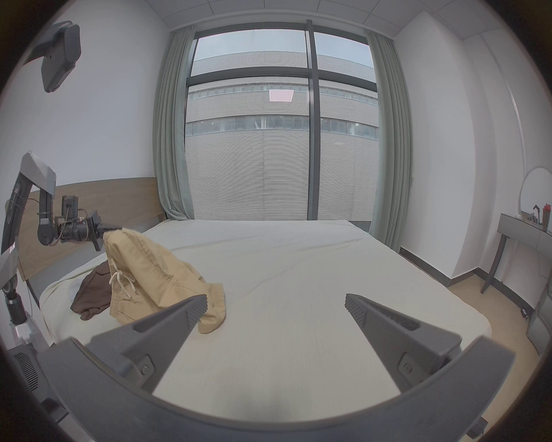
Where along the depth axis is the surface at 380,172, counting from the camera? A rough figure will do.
4 ft

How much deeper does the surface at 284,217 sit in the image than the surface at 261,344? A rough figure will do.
4 ft

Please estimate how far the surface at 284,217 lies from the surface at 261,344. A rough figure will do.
4 ft

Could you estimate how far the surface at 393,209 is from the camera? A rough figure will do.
4 ft

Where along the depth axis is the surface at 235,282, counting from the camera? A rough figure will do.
2 ft

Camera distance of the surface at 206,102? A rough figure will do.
4 ft

